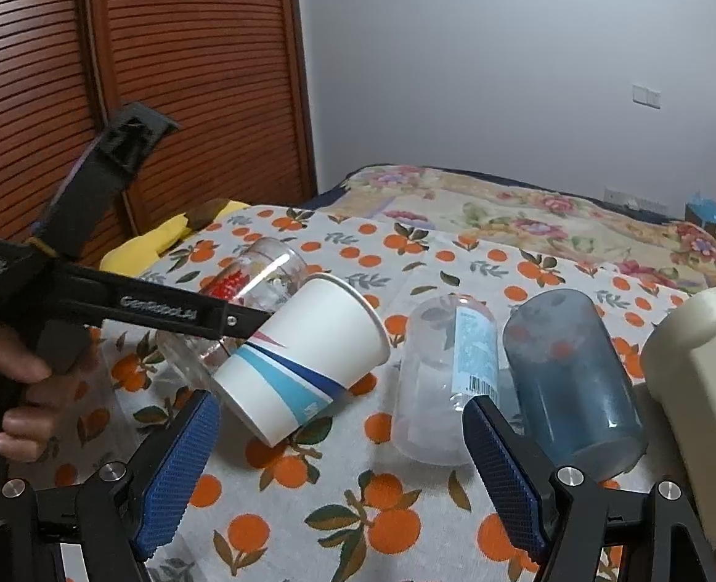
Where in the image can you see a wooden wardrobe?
(43,71)

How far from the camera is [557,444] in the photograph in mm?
145

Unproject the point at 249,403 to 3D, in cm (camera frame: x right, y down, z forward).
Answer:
(-5.1, 5.3, 16.9)

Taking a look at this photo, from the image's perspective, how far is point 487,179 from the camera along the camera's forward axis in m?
1.355

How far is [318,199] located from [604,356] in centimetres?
109.1

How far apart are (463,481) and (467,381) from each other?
0.196 feet

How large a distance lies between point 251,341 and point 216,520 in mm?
100

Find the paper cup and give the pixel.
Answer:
(302, 357)

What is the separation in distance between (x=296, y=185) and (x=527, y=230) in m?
0.788

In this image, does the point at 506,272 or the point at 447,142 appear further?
the point at 447,142

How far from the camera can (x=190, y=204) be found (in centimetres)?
86.6

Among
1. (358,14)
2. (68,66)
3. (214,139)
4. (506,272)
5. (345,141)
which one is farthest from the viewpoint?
(345,141)

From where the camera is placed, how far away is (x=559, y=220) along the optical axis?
41.62 inches

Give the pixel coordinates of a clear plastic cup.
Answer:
[443, 379]

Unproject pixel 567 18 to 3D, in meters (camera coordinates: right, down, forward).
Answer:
(1.088, -1.385, 1.340)

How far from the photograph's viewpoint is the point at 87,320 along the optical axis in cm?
13.3

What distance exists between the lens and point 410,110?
2021mm

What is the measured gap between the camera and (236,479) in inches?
7.17

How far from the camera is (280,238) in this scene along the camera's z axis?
1.323 ft

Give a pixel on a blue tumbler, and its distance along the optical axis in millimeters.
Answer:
[573,379], 160 millimeters

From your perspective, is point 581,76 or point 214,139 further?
point 581,76
